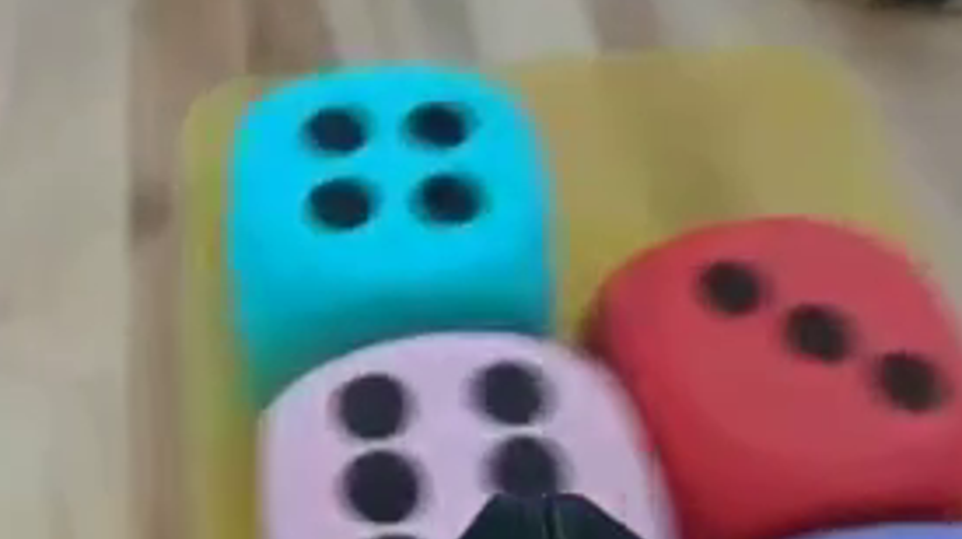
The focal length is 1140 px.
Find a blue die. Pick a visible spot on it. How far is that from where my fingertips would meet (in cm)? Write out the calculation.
Where the fingertips would meet: at (546, 536), depth: about 10.9 cm
Blue die: at (386, 176), depth: about 27.8 cm
Ahead = object depth - fingertip depth = 27.8 - 10.9 = 16.9 cm
Right of the fingertips: about -2.3 cm
Down from the fingertips: about -5.9 cm
Total distance = sqrt(ahead^2 + right^2 + down^2) = sqrt(16.9^2 + (-2.3)^2 + (-5.9)^2) = 18.0 cm
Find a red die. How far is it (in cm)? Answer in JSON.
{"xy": [774, 337], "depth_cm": 25.4}
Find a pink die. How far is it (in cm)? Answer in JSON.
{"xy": [442, 421], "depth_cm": 23.9}
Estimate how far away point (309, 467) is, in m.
0.23
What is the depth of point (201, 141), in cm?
39.7
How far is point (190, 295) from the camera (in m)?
0.36
